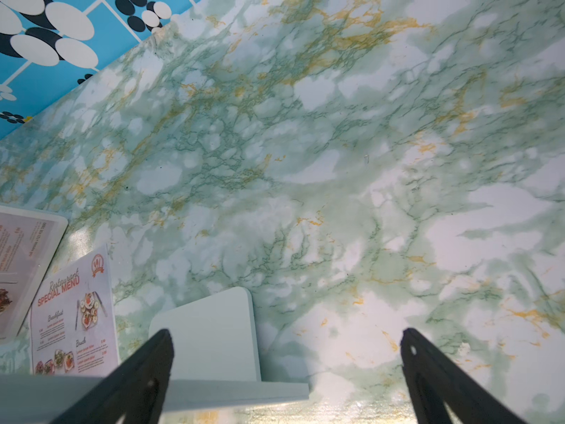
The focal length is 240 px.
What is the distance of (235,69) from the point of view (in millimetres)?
311

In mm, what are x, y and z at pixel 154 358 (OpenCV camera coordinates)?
(-44, 47, 82)

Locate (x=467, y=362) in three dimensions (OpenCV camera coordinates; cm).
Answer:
(14.3, 10.9, 18.7)

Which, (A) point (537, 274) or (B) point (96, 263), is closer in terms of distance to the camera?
(A) point (537, 274)

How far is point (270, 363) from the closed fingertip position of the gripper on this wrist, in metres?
0.17

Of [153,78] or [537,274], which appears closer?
[537,274]

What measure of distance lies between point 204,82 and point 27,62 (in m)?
0.35

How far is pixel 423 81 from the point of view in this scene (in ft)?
0.75

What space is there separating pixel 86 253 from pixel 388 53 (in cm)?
48.0

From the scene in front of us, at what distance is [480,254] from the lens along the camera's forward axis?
0.19 metres

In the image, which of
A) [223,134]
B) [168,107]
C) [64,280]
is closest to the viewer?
[223,134]

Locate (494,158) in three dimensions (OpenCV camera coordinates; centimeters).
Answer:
(17.8, -4.2, 20.0)

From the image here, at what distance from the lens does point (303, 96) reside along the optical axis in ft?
0.89

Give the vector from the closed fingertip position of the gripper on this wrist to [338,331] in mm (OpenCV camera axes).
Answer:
(52, 54, 126)

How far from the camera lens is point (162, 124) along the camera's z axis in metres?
0.34

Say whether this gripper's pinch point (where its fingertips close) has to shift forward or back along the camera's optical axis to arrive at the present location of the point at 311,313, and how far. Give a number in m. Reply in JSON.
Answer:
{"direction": "forward", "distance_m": 0.136}

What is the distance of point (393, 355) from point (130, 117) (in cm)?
45.6

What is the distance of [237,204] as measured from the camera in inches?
11.03

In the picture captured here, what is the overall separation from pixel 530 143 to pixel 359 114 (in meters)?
0.14

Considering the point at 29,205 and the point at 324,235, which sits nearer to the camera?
the point at 324,235

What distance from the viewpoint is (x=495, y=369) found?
18.0 cm

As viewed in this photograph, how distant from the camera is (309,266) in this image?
0.24m

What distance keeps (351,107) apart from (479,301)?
197mm

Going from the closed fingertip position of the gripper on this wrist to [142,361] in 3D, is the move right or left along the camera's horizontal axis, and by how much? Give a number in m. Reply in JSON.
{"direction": "left", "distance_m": 0.045}

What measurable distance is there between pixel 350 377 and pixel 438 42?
0.30 meters

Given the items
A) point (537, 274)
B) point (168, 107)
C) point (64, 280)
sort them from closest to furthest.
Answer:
point (537, 274) → point (168, 107) → point (64, 280)

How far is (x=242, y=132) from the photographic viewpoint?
11.52 inches
